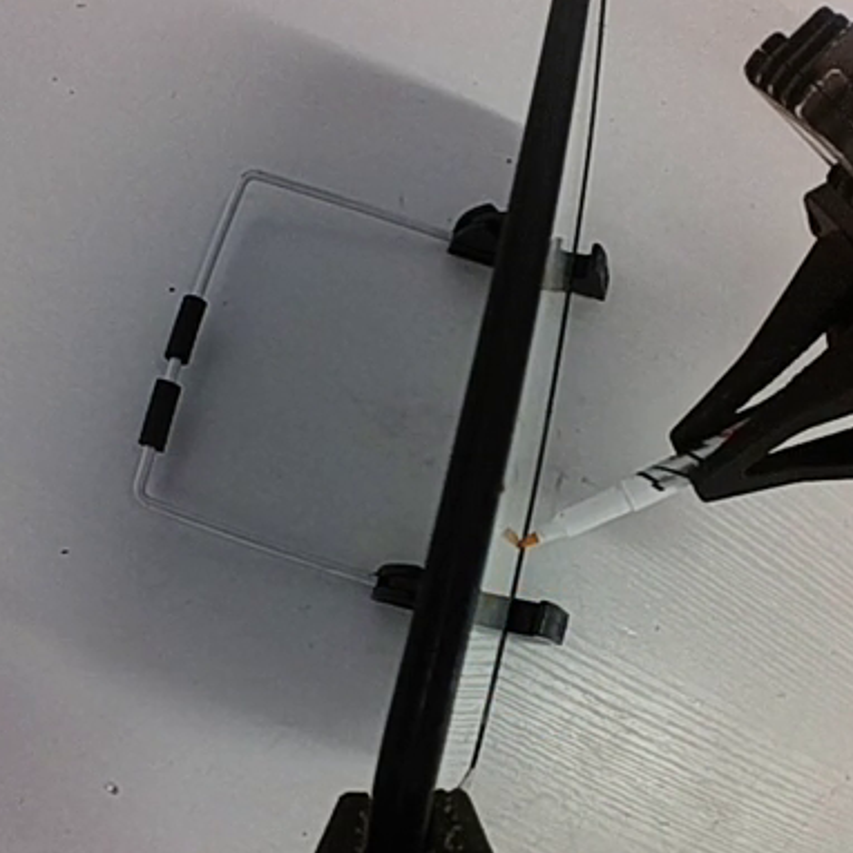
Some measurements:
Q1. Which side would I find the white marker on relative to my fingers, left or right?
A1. Right.

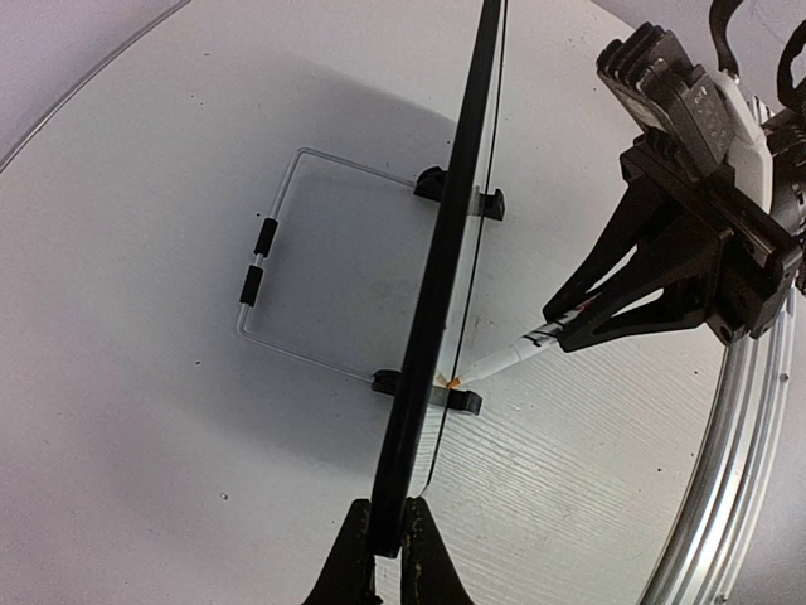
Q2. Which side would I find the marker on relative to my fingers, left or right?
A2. Right.

